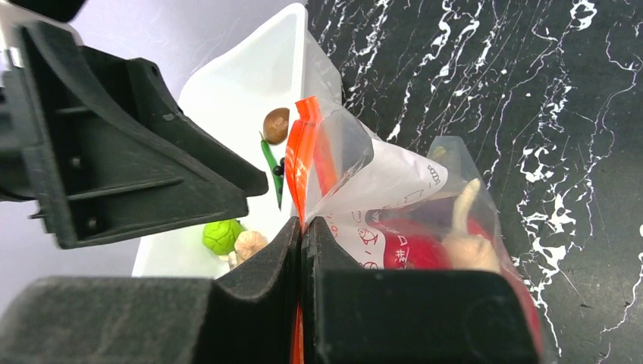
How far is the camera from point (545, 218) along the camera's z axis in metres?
0.32

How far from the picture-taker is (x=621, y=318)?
264mm

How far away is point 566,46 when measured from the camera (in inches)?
14.60

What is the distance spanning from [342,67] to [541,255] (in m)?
0.44

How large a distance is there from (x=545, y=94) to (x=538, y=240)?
0.549 ft

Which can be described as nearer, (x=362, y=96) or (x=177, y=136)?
(x=177, y=136)

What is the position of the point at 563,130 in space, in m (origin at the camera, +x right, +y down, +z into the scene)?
(0.253, -0.057, 0.341)

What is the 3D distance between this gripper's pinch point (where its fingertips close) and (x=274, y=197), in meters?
0.43

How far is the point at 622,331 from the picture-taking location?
0.857ft

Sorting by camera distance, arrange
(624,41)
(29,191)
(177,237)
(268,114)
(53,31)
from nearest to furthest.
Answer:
(53,31)
(29,191)
(624,41)
(177,237)
(268,114)

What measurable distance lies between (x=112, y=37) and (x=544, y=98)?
660 millimetres

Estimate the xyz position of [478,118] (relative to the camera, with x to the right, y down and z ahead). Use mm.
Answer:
(193, -82, 403)

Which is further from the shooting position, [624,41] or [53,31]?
[624,41]

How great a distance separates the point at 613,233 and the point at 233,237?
48.4 centimetres

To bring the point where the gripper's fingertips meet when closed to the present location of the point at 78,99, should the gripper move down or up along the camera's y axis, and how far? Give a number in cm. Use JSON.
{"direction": "up", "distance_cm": 5.7}

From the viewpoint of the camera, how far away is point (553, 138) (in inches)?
13.50

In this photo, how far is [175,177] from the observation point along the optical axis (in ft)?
0.53

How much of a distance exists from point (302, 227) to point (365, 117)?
1.384 ft

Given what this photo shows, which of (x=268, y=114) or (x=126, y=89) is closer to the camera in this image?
(x=126, y=89)

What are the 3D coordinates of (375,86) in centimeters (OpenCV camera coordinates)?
(8.7, -16.1, 53.1)

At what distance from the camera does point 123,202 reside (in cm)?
16.3

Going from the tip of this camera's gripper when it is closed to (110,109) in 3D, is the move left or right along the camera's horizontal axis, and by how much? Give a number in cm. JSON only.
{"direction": "left", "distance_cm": 8.8}

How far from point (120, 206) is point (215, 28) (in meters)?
0.62

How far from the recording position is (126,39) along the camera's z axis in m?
0.57

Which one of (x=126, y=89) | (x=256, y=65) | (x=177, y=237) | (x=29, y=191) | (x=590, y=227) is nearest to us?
(x=29, y=191)

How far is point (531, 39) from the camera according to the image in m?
0.40

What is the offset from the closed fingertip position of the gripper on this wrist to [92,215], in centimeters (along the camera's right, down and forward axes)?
(-10.2, -0.3, 0.7)
